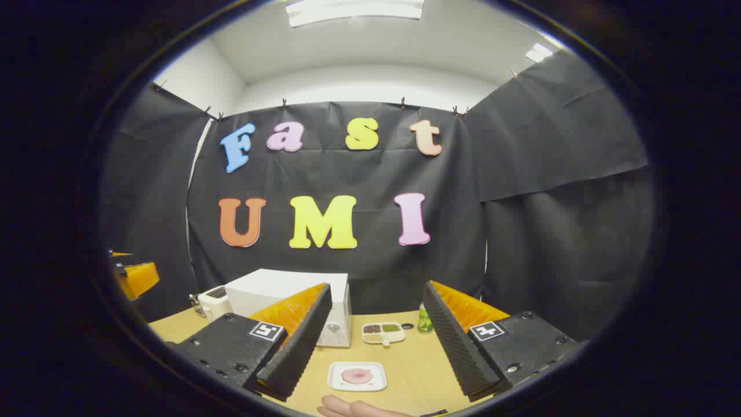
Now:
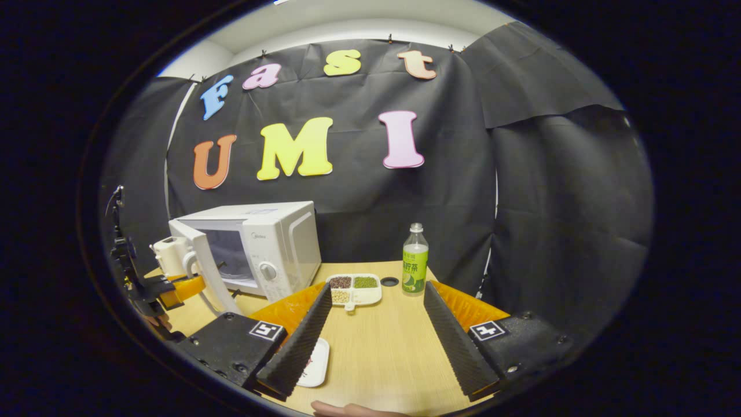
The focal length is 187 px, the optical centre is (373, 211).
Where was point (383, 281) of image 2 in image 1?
[402, 326]
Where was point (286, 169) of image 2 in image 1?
[316, 241]
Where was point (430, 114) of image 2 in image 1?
[436, 194]
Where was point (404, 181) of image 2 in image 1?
[414, 253]
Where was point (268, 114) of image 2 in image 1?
[295, 183]
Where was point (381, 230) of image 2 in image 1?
[396, 289]
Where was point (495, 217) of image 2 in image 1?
[485, 273]
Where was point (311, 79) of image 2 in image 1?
[334, 150]
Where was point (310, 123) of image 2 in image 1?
[335, 200]
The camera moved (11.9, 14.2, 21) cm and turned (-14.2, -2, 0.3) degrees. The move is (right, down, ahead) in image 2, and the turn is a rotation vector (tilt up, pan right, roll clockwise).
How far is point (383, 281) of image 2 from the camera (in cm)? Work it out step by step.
Same point in image 1: (402, 326)
Lens distortion: too large to triangulate
Depth ≈ 51.5 cm
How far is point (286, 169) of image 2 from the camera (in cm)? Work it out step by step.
Same point in image 1: (316, 241)
Lens distortion: too large to triangulate
Depth ≈ 72.3 cm
